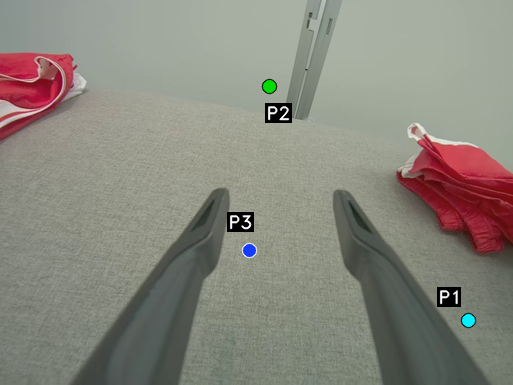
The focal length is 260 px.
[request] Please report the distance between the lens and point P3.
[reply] 8.1 inches or so.
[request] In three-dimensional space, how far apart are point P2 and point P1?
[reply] That's roughly 26.4 inches.
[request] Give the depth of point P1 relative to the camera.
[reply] The depth is 7.3 inches.
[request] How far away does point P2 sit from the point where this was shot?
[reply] That's 28.0 inches.
